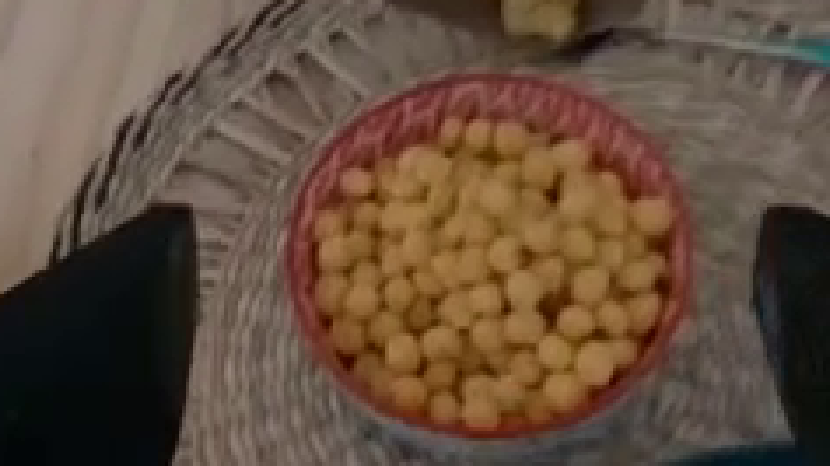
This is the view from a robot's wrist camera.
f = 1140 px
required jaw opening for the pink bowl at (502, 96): 11.8 centimetres
